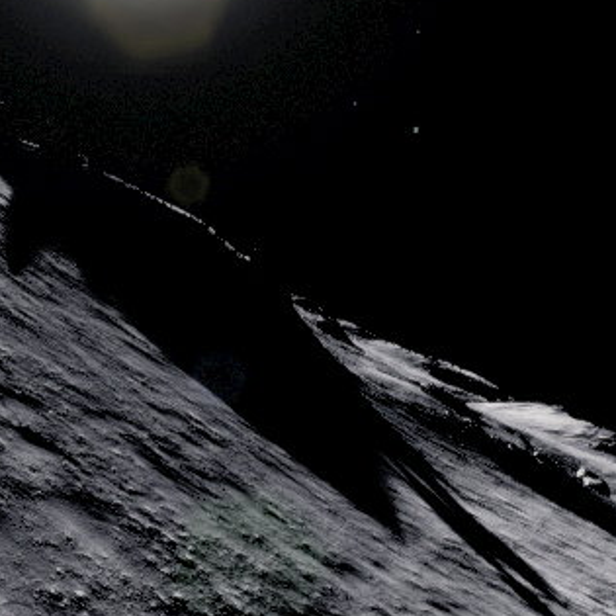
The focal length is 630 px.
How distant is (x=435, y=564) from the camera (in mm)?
14238

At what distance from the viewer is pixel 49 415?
327 inches

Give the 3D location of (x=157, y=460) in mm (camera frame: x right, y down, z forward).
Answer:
(-2351, 2320, 9433)

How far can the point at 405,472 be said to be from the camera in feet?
76.1

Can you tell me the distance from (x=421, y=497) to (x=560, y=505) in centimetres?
2851

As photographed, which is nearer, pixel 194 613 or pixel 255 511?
pixel 194 613

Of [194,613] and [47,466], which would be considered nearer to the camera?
[194,613]

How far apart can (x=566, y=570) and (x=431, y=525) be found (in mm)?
7988

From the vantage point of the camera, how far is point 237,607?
7.18 meters

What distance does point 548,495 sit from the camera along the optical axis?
46.8m

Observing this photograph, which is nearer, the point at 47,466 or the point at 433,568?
the point at 47,466

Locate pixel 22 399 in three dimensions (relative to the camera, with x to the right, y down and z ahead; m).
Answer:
(-3.96, 1.28, 8.16)

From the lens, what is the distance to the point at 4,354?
912 centimetres

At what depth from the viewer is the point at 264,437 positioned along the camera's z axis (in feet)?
49.4

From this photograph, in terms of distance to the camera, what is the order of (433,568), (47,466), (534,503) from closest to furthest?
(47,466), (433,568), (534,503)

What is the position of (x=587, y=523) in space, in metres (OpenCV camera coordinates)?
(16.82, 13.28, 43.74)

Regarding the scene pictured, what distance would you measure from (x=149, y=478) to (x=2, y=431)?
231 centimetres

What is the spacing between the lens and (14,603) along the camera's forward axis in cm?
484

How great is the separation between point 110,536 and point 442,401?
185ft

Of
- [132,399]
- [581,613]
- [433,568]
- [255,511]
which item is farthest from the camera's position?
[581,613]

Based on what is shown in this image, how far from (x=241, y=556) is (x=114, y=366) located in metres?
5.31

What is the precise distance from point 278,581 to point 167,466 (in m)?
2.32

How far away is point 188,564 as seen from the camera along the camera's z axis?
7281 mm
